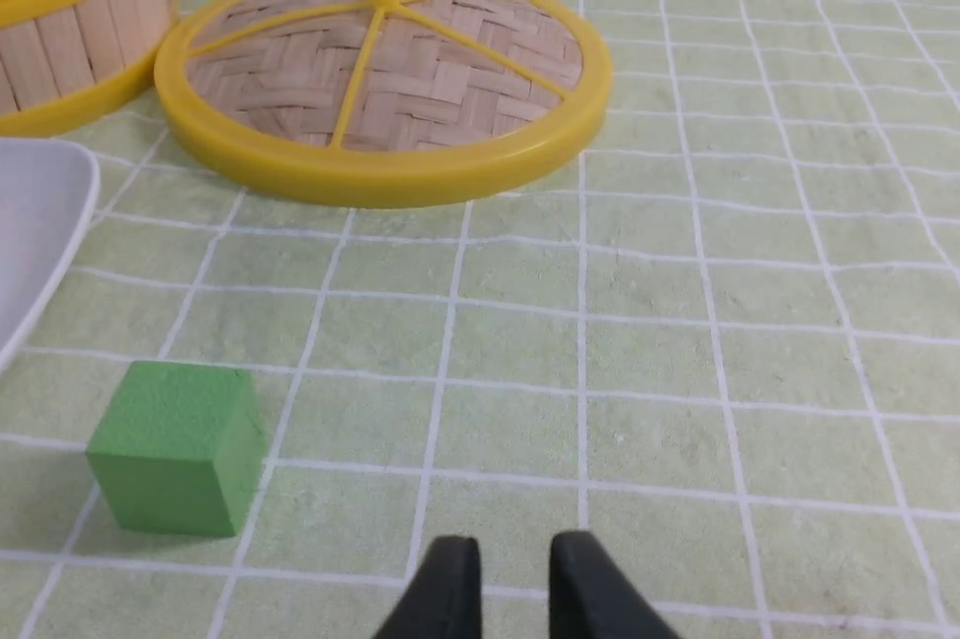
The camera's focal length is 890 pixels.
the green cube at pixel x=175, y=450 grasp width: 1.9 in
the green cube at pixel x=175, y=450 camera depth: 9.1 in
